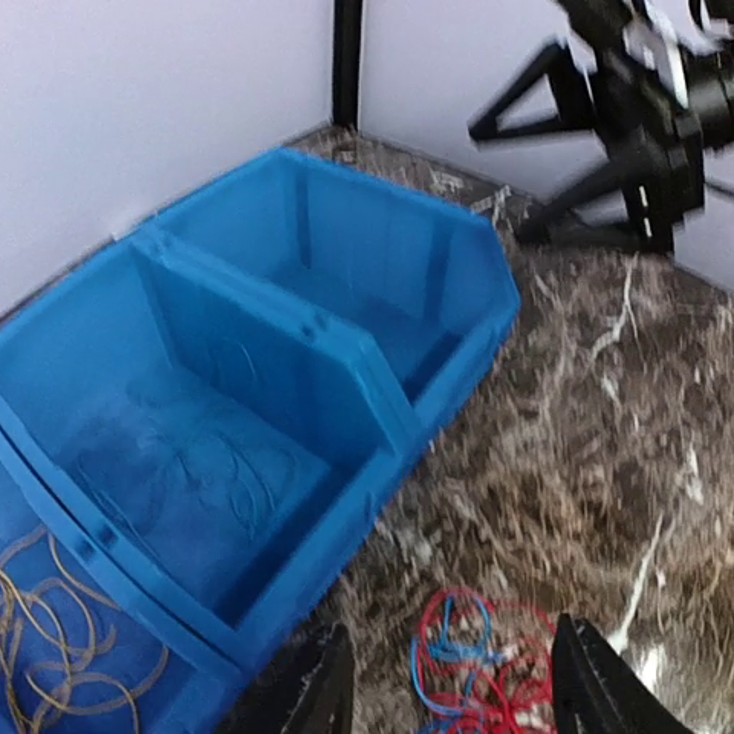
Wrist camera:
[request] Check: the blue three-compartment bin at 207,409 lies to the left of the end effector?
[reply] yep
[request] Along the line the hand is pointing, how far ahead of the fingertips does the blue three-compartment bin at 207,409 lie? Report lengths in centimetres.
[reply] 25.0 cm
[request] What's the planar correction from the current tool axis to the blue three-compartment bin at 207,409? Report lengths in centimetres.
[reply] left by 17.4 cm, then down by 8.3 cm
